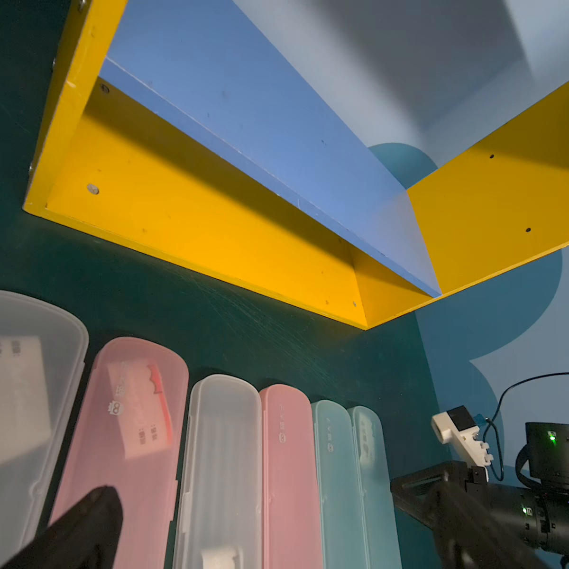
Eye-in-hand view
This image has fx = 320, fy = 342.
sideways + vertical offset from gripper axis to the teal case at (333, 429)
You'd move 6.8 centimeters right and 21.4 centimeters down.

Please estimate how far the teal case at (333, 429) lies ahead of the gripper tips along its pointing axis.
22.7 centimeters or so.

